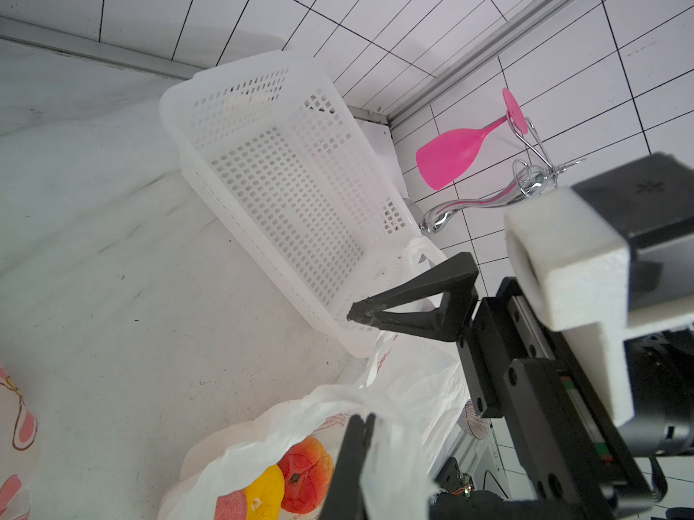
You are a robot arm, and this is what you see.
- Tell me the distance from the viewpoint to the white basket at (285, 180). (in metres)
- Close to 0.468 m.
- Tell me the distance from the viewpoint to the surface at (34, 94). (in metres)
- Close to 0.287 m.
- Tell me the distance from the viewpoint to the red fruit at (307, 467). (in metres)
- Close to 0.337 m.
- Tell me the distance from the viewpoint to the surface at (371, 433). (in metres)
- Close to 0.083 m.
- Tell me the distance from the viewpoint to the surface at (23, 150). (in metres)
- Close to 0.272 m.
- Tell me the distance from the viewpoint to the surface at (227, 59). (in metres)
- Close to 0.432 m.
